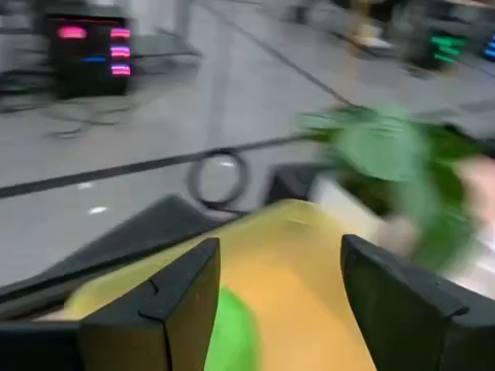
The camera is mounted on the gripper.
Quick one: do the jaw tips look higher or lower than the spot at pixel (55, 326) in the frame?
Higher.
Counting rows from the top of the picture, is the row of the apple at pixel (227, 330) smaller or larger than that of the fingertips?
Larger.
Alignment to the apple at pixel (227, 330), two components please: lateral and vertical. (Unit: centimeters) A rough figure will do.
Left by 2 cm, down by 7 cm.
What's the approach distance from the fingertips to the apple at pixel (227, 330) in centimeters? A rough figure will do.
About 4 cm.
